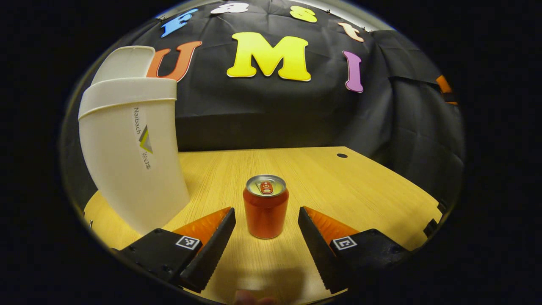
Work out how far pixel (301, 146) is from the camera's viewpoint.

624 mm.

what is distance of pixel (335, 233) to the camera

Estimated at 84 mm.

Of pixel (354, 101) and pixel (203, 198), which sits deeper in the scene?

Looks like pixel (354, 101).

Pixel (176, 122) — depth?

Maybe 435 mm.

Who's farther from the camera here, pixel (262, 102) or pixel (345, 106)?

Pixel (345, 106) is further away.

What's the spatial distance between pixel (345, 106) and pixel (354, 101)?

Around 73 mm, point to point.

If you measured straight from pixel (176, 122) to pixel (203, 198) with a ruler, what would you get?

roughly 386 mm

